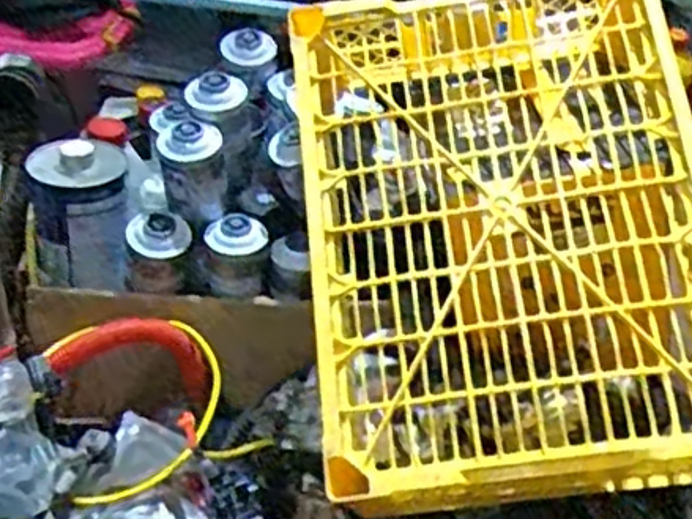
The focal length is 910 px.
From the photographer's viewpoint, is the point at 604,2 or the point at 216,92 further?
the point at 216,92

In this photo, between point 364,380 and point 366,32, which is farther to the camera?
point 366,32

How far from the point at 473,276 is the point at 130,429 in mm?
356

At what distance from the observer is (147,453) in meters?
0.839

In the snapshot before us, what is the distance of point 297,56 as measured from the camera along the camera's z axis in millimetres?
739

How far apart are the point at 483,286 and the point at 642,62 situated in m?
0.230

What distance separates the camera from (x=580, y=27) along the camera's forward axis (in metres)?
0.766

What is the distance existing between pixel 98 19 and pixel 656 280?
2.531 feet

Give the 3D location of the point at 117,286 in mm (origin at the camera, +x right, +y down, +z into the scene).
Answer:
(-230, 27, 925)

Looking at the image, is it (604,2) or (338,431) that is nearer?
(338,431)

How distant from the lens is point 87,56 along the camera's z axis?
1218 mm

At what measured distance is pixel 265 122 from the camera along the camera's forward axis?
0.932 metres

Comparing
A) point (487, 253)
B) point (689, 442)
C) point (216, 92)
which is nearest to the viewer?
point (689, 442)

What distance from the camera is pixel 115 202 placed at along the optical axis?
89.3cm

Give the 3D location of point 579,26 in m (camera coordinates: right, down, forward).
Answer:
(0.199, -0.199, 0.766)

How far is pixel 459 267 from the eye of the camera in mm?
691

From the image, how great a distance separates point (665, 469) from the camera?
2.357ft

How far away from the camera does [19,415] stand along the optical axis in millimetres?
765

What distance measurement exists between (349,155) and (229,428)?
28.8cm

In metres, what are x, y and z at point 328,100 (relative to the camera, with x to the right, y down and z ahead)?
(-0.015, -0.137, 0.779)

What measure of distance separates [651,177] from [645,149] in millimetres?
24

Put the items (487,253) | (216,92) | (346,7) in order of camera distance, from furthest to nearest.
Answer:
(216,92) → (346,7) → (487,253)

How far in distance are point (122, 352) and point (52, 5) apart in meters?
0.452
